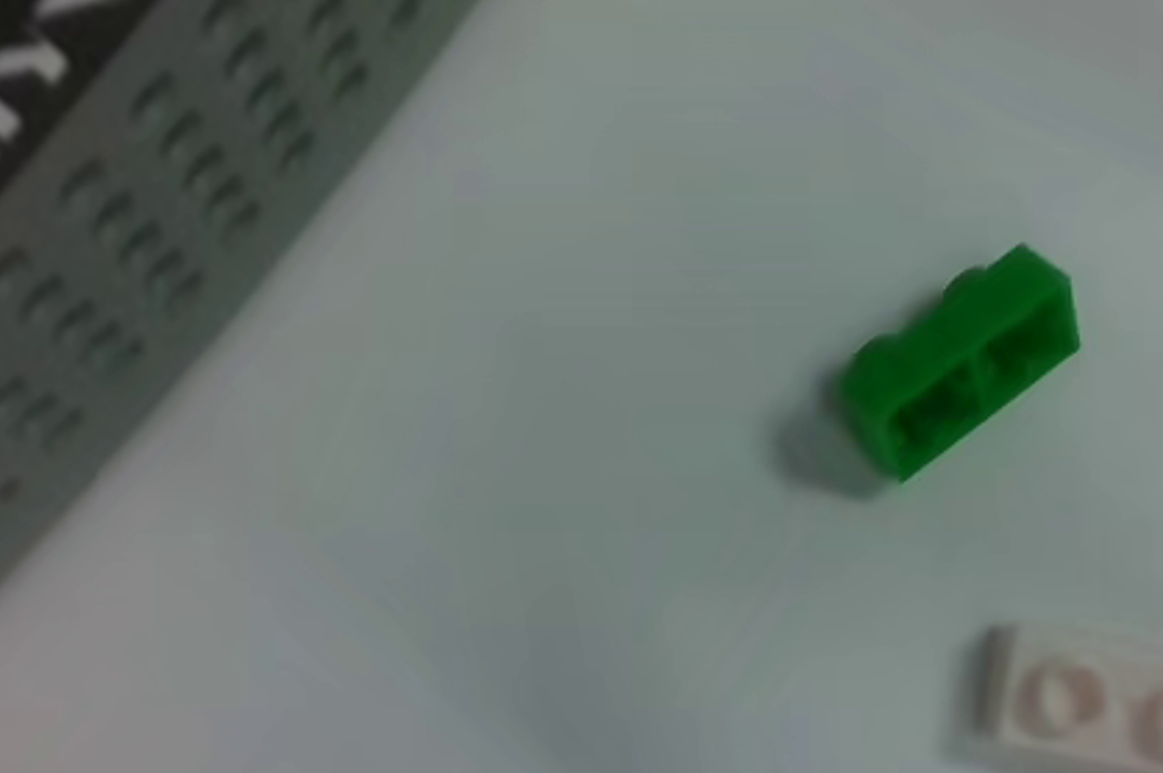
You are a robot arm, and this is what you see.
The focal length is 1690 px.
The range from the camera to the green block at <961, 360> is 220 millimeters.
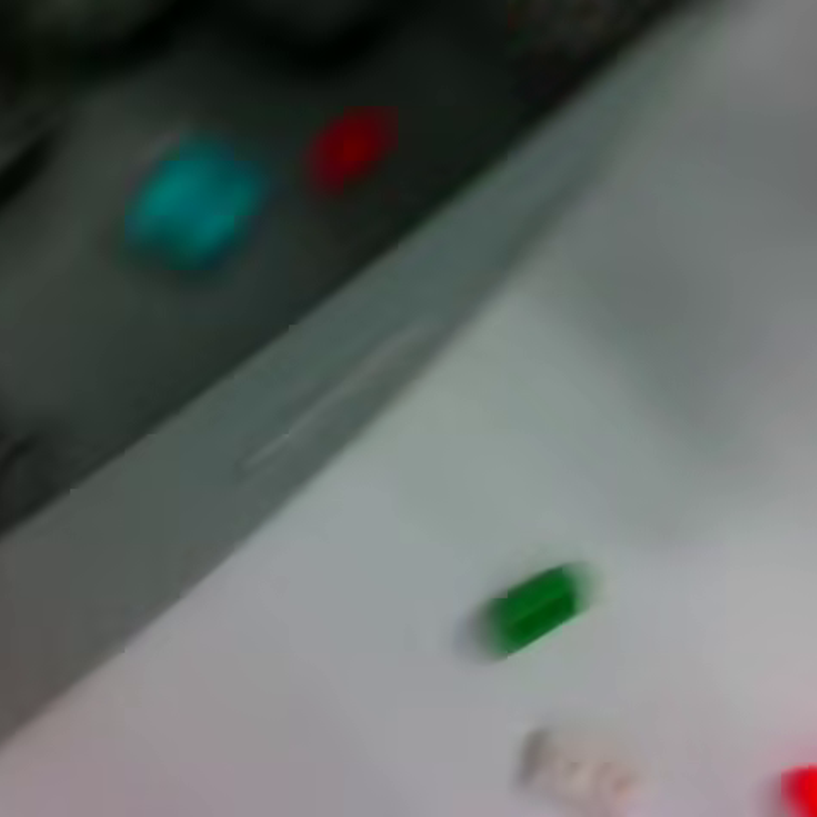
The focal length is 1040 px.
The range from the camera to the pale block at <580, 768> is 313 millimeters.
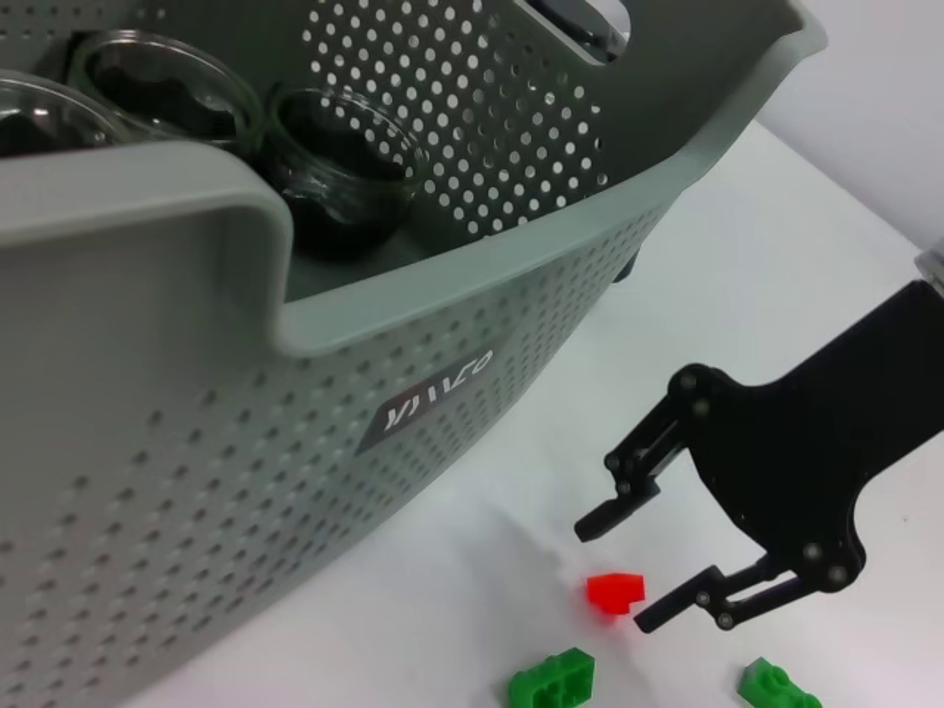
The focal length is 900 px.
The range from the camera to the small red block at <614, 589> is 340 millimeters.
